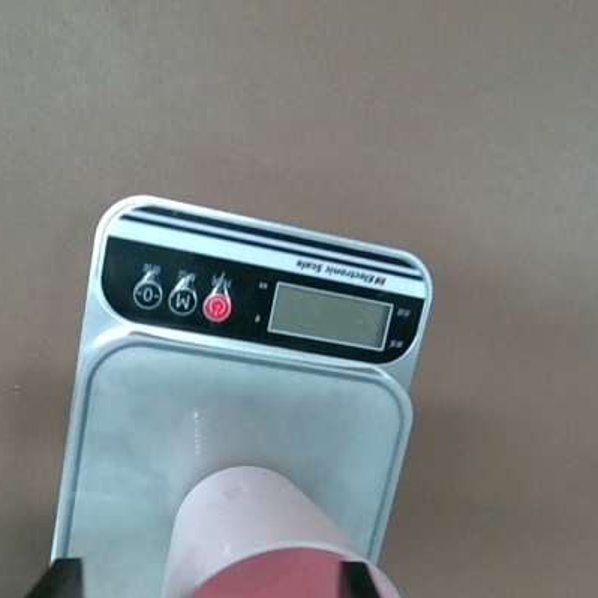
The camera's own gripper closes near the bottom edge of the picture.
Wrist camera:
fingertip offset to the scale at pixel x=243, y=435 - right 0.3in / up 1.0in / forward 3.2in
